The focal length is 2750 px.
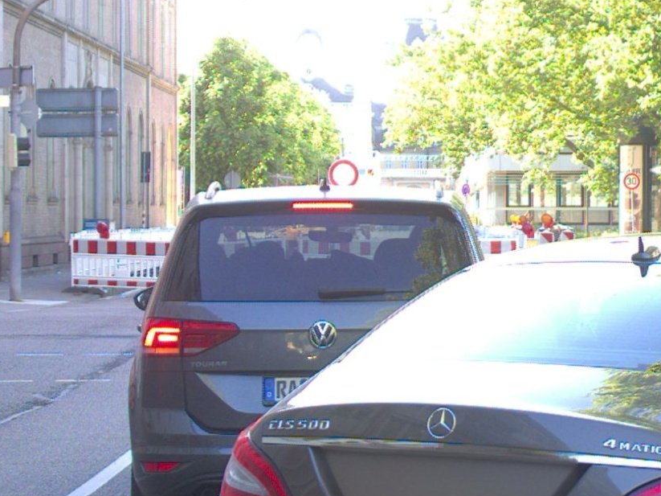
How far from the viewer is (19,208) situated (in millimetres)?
57093

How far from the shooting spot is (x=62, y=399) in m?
22.4

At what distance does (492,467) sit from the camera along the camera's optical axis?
692 centimetres

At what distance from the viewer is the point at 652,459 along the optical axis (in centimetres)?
675

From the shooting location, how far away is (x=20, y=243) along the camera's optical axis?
187ft

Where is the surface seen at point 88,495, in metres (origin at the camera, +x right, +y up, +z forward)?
(-1.28, -1.31, 14.70)

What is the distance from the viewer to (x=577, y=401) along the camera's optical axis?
272 inches

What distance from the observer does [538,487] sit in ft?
22.4

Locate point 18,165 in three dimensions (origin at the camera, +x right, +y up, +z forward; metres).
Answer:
(-6.42, 1.70, 57.06)

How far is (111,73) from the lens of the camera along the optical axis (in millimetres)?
71552

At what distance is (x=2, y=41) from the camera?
56550 mm
